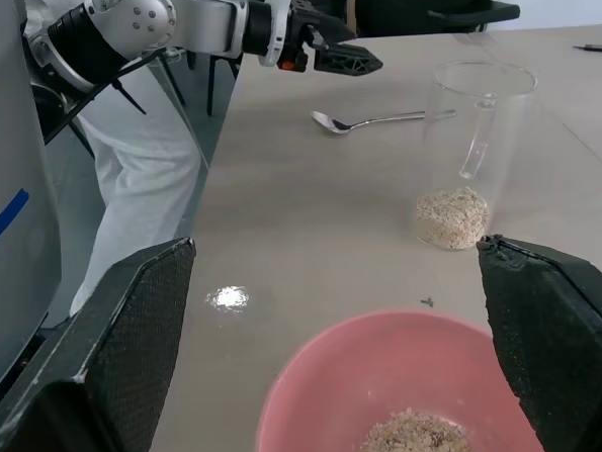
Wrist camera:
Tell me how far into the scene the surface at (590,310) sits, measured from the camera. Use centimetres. Roughly 6.3 centimetres.
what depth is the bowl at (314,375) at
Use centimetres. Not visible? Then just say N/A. Roughly 19.3 centimetres from the viewpoint.
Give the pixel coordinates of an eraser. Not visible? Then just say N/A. N/A
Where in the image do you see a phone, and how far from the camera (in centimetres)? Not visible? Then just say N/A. N/A
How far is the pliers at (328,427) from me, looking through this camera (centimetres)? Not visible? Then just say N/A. N/A
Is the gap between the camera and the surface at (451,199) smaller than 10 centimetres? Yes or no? no
